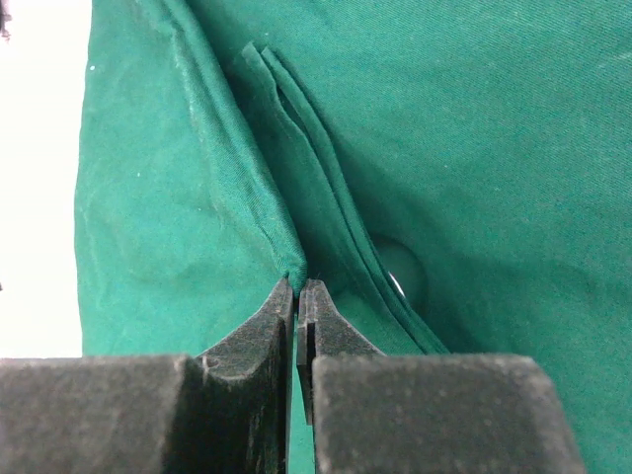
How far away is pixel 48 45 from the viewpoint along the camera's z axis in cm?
33.9

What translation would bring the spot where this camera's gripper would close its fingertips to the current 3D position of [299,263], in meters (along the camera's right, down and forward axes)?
(-0.001, -0.008, 0.011)

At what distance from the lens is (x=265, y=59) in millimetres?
205

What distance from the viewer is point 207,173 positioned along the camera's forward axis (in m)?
0.201

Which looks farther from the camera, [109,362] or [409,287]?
[409,287]

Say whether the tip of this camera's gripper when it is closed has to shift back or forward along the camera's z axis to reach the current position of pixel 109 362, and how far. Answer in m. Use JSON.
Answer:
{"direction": "back", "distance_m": 0.115}

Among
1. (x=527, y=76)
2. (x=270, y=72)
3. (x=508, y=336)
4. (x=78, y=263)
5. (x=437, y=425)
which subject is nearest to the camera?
(x=437, y=425)

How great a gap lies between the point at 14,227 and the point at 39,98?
0.201 m

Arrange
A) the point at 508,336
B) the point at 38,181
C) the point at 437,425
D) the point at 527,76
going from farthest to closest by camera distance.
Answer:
the point at 38,181 > the point at 508,336 > the point at 527,76 > the point at 437,425

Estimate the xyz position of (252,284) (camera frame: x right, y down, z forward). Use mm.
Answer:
(-33, 23, 196)

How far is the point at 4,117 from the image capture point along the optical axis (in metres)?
0.424

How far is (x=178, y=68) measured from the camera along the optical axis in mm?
212

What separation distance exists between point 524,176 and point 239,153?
12.5 cm

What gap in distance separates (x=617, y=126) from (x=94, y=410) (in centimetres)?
17.0

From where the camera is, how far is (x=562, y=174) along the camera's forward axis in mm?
148

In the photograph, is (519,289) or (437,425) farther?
(519,289)

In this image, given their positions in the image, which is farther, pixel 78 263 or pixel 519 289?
pixel 78 263

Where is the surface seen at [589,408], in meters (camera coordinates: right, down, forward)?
(0.112, 0.070, 0.158)

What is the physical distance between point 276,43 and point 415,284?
0.463 ft

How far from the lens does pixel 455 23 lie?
0.154 metres

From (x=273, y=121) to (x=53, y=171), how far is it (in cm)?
30.4

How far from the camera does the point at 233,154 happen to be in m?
0.187

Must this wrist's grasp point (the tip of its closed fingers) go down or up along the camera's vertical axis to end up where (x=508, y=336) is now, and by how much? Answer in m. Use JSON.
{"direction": "down", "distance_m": 0.025}

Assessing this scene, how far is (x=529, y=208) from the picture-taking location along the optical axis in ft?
0.508

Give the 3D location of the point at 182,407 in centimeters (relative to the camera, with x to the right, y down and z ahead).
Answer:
(-1.2, 1.5, 3.4)

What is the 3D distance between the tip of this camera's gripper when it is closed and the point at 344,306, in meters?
0.044

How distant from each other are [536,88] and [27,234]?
0.545m
